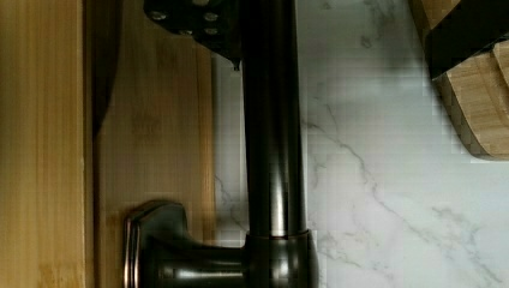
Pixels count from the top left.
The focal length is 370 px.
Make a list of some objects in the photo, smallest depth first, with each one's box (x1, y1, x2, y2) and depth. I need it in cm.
- wooden board: [0, 0, 94, 288], 9.9 cm
- light wooden box: [0, 0, 215, 288], 11.9 cm
- dark bronze metal handle: [125, 0, 318, 288], 13.1 cm
- wooden board: [94, 1, 215, 288], 15.3 cm
- wooden board: [436, 53, 509, 160], 19.2 cm

